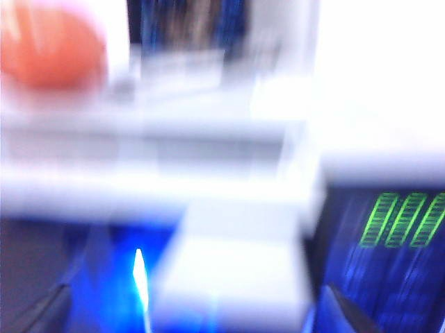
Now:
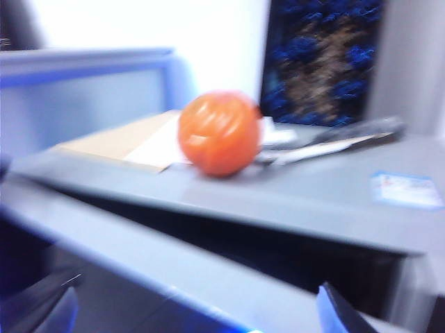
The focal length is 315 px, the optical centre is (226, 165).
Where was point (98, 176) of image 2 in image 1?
out of view
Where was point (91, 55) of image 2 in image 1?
out of view
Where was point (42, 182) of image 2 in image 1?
out of view
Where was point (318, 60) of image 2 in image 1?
out of view
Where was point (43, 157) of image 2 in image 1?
out of view
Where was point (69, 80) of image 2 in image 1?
out of view
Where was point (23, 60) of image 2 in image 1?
out of view
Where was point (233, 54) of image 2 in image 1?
out of view
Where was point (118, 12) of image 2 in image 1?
out of view
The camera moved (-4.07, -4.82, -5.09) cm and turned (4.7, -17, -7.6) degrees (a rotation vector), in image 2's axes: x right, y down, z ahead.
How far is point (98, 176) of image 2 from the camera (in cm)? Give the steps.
In image 1: out of view, so can't triangulate
Depth by eye ≈ 29.8 cm
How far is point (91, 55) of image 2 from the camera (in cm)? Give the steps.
In image 1: out of view, so can't triangulate
Depth by eye ≈ 58.0 cm
